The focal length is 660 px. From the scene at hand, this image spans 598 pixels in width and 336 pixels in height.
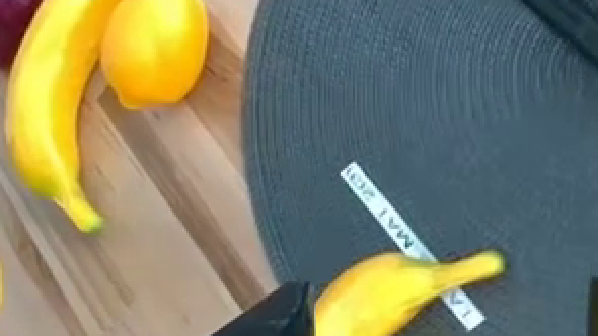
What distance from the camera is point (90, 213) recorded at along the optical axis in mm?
384

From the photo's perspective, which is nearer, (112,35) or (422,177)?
(422,177)

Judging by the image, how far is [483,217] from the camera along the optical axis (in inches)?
11.27

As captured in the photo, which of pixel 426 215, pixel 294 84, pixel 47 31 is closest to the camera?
pixel 426 215

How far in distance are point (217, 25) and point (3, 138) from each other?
0.562 feet

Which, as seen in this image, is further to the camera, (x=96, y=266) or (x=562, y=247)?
(x=96, y=266)

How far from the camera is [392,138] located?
314mm

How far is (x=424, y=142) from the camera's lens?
30.5cm

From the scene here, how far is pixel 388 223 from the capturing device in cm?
30.8

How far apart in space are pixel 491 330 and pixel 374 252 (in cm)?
6.6

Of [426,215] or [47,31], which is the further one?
[47,31]

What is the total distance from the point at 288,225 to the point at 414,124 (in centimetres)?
8.2

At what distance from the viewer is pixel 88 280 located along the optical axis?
395 mm

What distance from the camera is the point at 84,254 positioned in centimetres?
39.9

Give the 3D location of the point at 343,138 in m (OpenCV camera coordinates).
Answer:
(0.023, -0.014, 0.326)

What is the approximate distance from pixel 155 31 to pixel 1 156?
16.5cm

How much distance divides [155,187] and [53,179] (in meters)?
0.057

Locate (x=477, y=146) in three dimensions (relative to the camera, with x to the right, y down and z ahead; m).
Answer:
(0.082, -0.010, 0.293)

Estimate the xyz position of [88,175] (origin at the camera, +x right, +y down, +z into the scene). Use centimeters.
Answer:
(-12.1, 0.5, 40.7)

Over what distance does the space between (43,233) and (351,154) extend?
0.207 metres

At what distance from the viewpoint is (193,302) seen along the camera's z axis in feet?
1.169

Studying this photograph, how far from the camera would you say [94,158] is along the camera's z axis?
40.7 centimetres

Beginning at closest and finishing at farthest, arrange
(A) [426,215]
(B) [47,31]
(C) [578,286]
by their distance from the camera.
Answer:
(C) [578,286] → (A) [426,215] → (B) [47,31]
